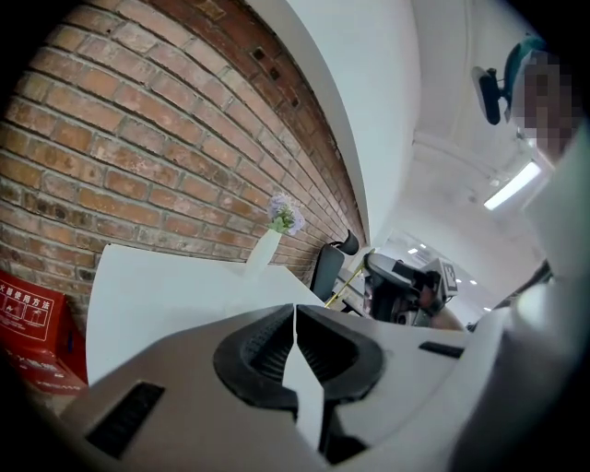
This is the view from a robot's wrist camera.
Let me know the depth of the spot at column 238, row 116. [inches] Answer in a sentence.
The distance between the lens and the spot at column 238, row 116 is 11.7 inches.
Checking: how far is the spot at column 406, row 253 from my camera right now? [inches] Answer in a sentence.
The distance between the lens and the spot at column 406, row 253 is 139.3 inches.
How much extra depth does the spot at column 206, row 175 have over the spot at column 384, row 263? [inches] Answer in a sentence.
The depth of the spot at column 206, row 175 minus the depth of the spot at column 384, row 263 comes out to 5.7 inches.
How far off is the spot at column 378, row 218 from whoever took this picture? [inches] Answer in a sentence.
Along the camera's viewing axis, the spot at column 378, row 218 is 69.1 inches out.
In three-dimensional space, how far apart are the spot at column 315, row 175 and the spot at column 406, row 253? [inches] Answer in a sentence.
The spot at column 315, row 175 and the spot at column 406, row 253 are 173.6 inches apart.
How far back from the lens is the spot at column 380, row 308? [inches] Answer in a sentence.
Along the camera's viewing axis, the spot at column 380, row 308 is 7.6 inches out.
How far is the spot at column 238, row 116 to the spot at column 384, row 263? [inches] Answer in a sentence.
As the crow flies, the spot at column 238, row 116 to the spot at column 384, row 263 is 19.1 inches.
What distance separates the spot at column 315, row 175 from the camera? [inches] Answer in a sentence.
Measured from the camera, the spot at column 315, row 175 is 25.8 inches away.
